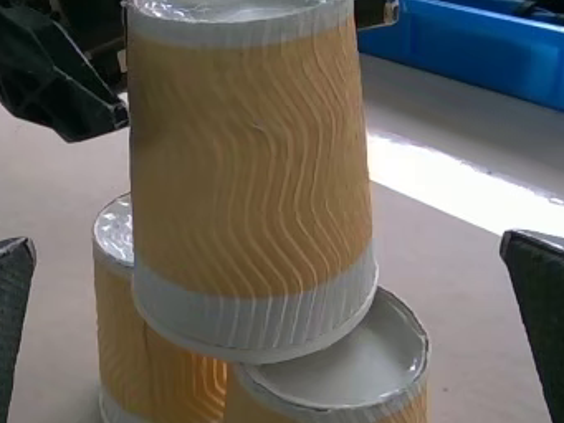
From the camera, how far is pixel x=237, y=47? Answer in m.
Roughly 0.134 metres from the viewpoint.
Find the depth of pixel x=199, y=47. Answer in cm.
Maybe 13.4 centimetres.
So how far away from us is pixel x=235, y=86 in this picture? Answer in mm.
Approximately 137 millimetres.
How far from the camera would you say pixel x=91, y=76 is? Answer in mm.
The depth is 148 millimetres.
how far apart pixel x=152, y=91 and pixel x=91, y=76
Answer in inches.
I'd say 0.7 inches.
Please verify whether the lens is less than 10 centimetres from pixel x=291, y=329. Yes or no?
no
